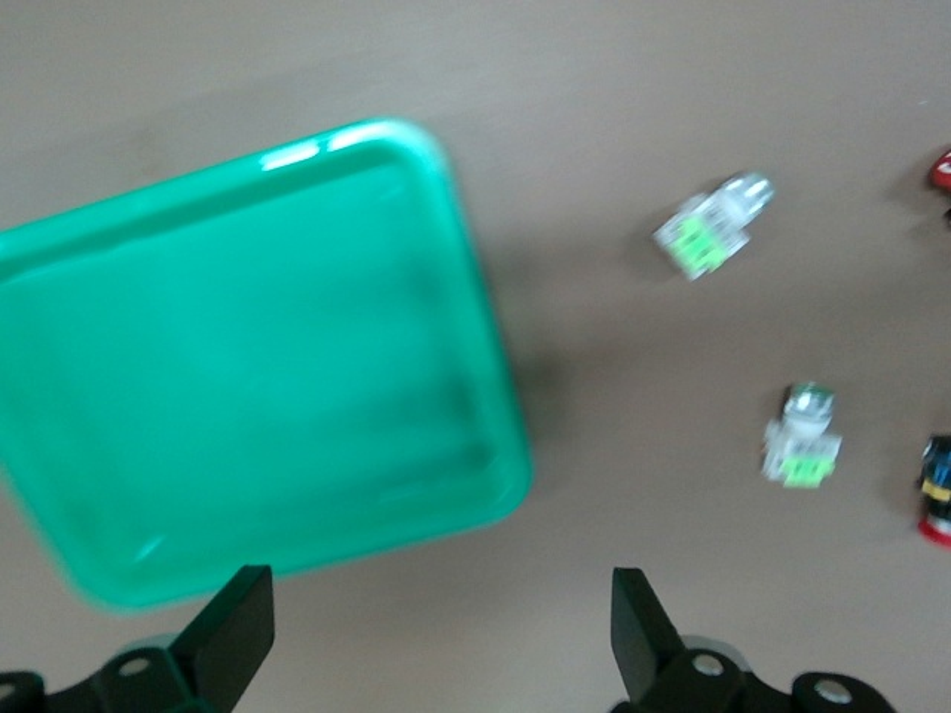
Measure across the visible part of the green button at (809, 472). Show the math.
Real size: about 3.2 cm
Edges: (782, 472), (829, 472)
Size in pixels = 829 - 782 = 47 px
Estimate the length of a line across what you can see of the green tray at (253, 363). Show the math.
Real size: about 27.2 cm
Edges: (187, 175), (296, 568)
Size in pixels = sqrt((296 - 187)^2 + (568 - 175)^2) = 408 px
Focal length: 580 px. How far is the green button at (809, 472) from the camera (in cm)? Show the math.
Depth = focal length * real size / size in pixels = 580 * 3.2 / 47 = 39.5 cm
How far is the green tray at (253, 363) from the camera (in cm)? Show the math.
Depth = focal length * real size / size in pixels = 580 * 27.2 / 408 = 38.7 cm
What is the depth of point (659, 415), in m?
0.416
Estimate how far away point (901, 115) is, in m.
0.350
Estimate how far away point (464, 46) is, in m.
0.330
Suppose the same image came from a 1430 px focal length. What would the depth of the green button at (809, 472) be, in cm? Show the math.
Depth = focal length * real size / size in pixels = 1430 * 3.2 / 47 = 97.4 cm
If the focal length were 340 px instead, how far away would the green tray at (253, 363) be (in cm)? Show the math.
Depth = focal length * real size / size in pixels = 340 * 27.2 / 408 = 22.7 cm
